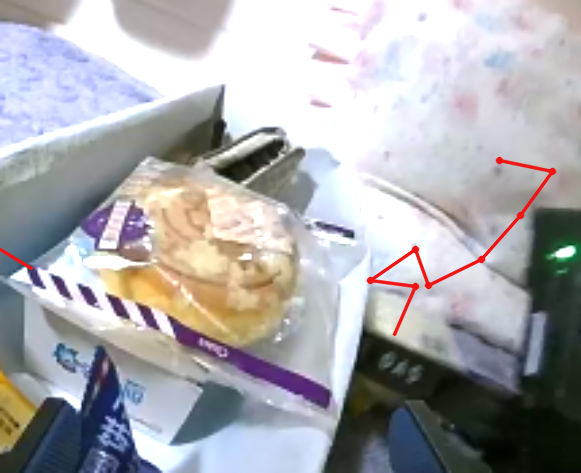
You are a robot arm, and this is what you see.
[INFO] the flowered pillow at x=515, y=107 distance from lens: 39 cm
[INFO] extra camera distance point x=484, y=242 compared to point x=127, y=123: 17 cm
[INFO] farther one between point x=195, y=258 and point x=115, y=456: point x=195, y=258
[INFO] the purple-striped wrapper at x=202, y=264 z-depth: 19 cm
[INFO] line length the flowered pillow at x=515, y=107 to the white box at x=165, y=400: 35 cm
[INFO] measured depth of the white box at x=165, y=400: 20 cm
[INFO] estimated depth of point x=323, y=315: 23 cm
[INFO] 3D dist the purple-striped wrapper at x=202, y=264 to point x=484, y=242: 32 cm
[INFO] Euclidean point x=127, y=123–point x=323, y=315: 14 cm
